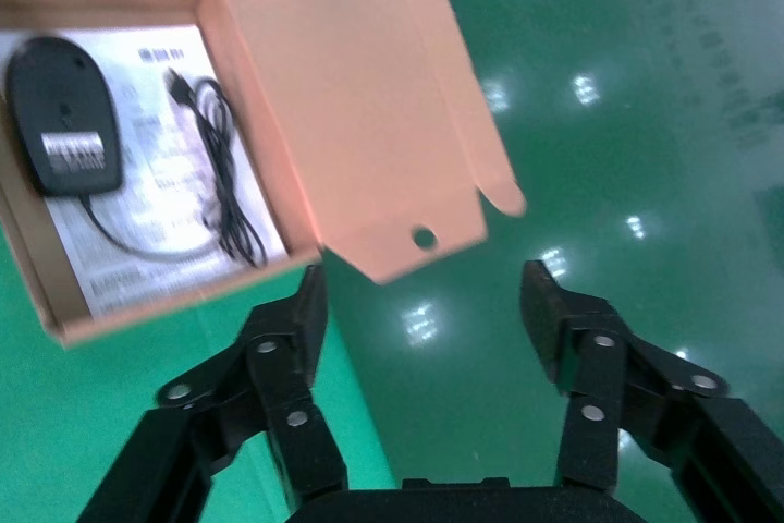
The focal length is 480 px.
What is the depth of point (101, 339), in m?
0.32
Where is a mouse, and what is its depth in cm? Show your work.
Position in the image: (58, 93)
Opposite edges: (47, 36), (79, 197)
Size in pixels = sqrt((79 - 47)^2 + (197 - 36)^2) = 164 px
Real size ≈ 11.6 cm
Depth = focal length * real size / size in pixels = 480 * 11.6 / 164 = 34.0 cm
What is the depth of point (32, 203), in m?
0.31
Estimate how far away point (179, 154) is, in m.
0.37
